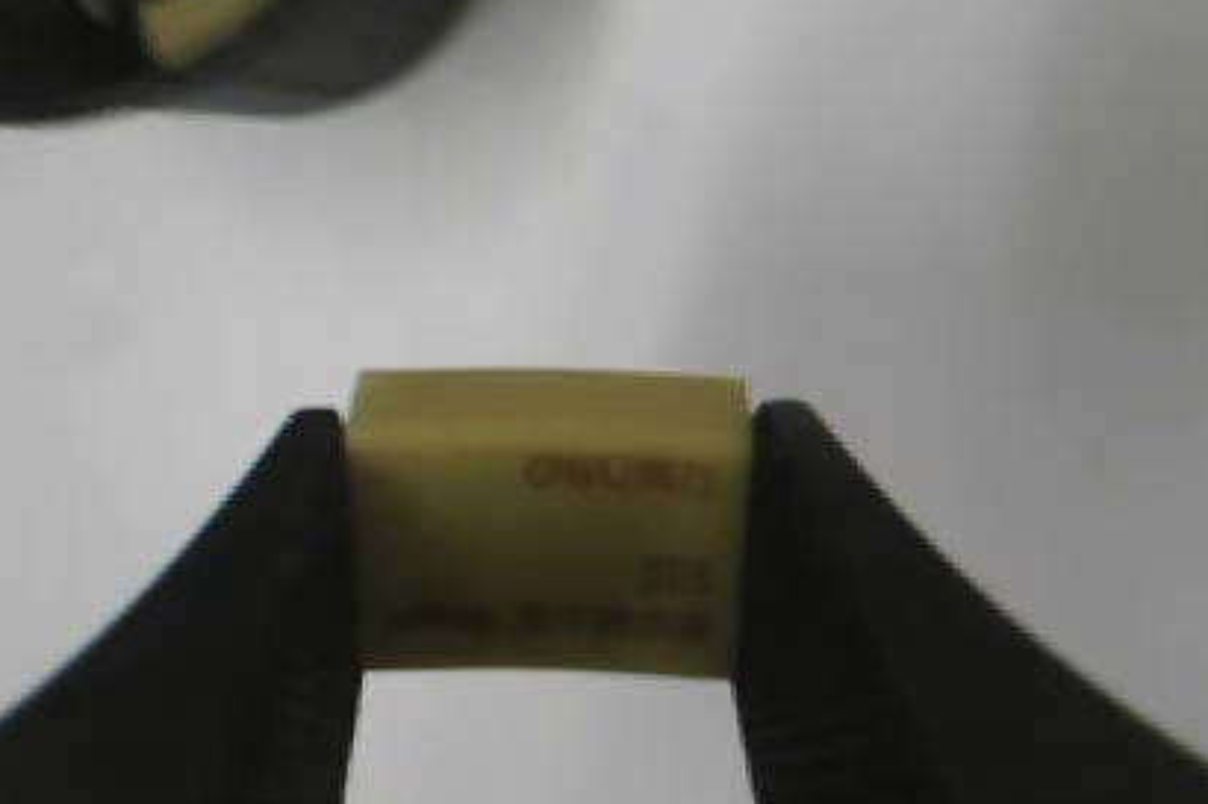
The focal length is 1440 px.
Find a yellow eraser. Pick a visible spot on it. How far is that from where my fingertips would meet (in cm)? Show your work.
Where the fingertips would meet: at (555, 518), depth ≈ 12.1 cm
Yellow eraser: at (546, 519), depth ≈ 10.8 cm
Ahead = object depth - fingertip depth = 10.8 - 12.1 = -1.3 cm
Right of the fingertips ≈ -0.1 cm
Down from the fingertips ≈ -0.3 cm
Straight-line distance = √(ahead² + right² + down²) = √((-1.3)² + (-0.1)² + (-0.3)²) = 1.3 cm
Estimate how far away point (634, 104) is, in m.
0.239
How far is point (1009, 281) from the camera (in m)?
0.238
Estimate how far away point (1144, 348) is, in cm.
23.8
